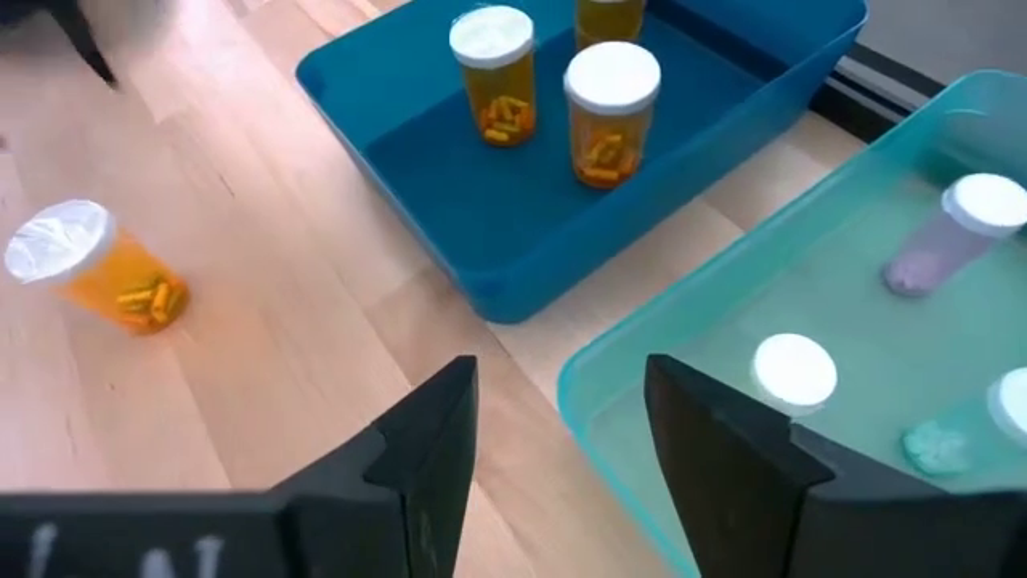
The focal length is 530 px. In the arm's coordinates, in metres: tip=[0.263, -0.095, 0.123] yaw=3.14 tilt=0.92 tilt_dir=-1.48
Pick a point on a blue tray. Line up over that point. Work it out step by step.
Blue tray: pixel (519, 230)
Where the gripper would land: (574, 499)
Gap right in the picture ≈ -0.023 m
Gap up in the picture ≈ 0.143 m
Picture right, in the arm's axes = (cos(yaw), sin(yaw)) = (cos(3.14), sin(3.14)) = (-1.000, 0.002)
Picture up, in the arm's axes = (-sin(yaw), cos(yaw)) = (-0.002, -1.000)
Move = gap right × picture right + gap up × picture up = -0.023 × (-1.000, 0.002) + 0.143 × (-0.002, -1.000) = (0.023, -0.143) m
Goal = tip + move = (0.263, -0.095) + (0.023, -0.143) = (0.286, -0.238) m
Length of the move = √(0.023² + (-0.143)²) = 0.145 m
Lined up before the move (within 0.02 m)? 0.145 ≥ 0.02, so no
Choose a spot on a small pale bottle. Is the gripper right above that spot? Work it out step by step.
Small pale bottle: pixel (793, 370)
Where the gripper would land: (574, 499)
Gap right in the picture ≈ 0.077 m
Gap up in the picture ≈ 0.029 m
Picture right, in the arm's axes = (cos(yaw), sin(yaw)) = (cos(3.14), sin(3.14)) = (-1.000, 0.002)
Picture up, in the arm's axes = (-sin(yaw), cos(yaw)) = (-0.002, -1.000)
Move = gap right × picture right + gap up × picture up = 0.077 × (-1.000, 0.002) + 0.029 × (-0.002, -1.000) = (-0.077, -0.029) m
Goal = tip + move = (0.263, -0.095) + (-0.077, -0.029) = (0.186, -0.124) m
Length of the move = √((-0.077)² + (-0.029)²) = 0.082 m
Lined up (within 0.02 m)? 0.082 ≥ 0.02, so no
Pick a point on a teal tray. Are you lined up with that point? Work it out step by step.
Teal tray: pixel (921, 352)
Where the gripper would land: (574, 499)
Gap right in the picture ≈ 0.163 m
Gap up in the picture ≈ 0.060 m
Picture right, in the arm's axes = (cos(yaw), sin(yaw)) = (cos(3.14), sin(3.14)) = (-1.000, 0.002)
Picture up, in the arm's axes = (-sin(yaw), cos(yaw)) = (-0.002, -1.000)
Move = gap right × picture right + gap up × picture up = 0.163 × (-1.000, 0.002) + 0.060 × (-0.002, -1.000) = (-0.163, -0.060) m
Goal = tip + move = (0.263, -0.095) + (-0.163, -0.060) = (0.100, -0.155) m
Length of the move = √((-0.163)² + (-0.060)²) = 0.174 m
Lined up (within 0.02 m)? 0.174 ≥ 0.02, so no
